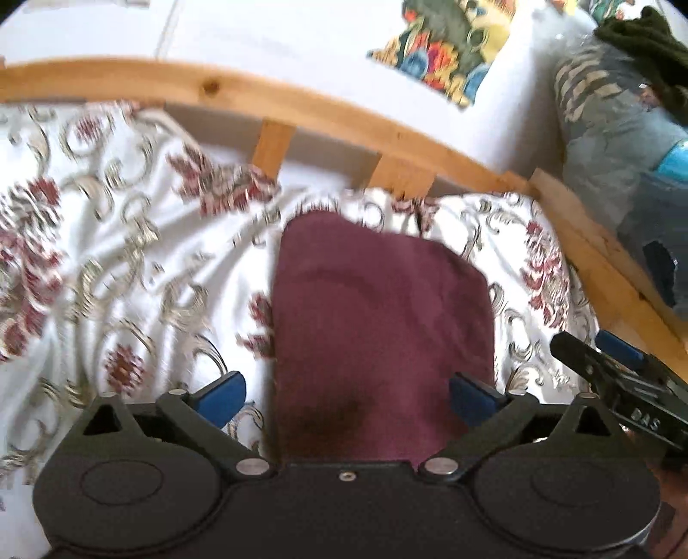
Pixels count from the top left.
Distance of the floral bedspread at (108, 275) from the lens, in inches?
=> 8.5 inches
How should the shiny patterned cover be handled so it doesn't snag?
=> Gently, without dragging or pinching hard
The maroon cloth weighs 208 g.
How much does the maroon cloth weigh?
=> 208 g
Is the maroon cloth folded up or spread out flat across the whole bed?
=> Folded up
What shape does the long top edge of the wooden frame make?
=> A curved arch
